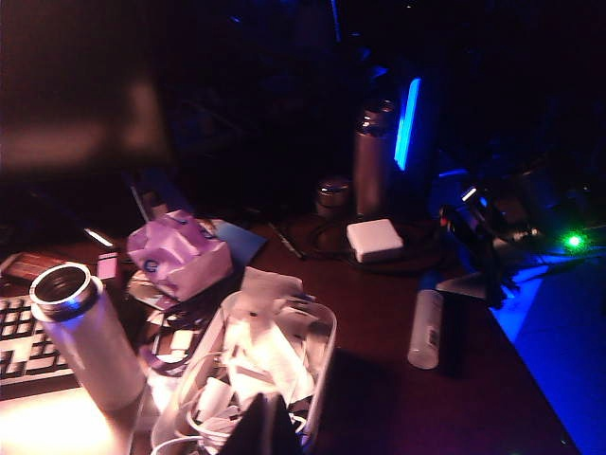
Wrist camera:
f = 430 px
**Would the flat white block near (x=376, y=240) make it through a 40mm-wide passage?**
No

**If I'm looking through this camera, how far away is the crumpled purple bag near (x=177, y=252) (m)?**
About 0.633m

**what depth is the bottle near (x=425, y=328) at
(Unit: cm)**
About 58.3cm

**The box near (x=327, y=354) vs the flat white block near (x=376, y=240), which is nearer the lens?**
The box

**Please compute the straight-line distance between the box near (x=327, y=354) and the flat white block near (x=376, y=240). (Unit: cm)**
About 27.8cm

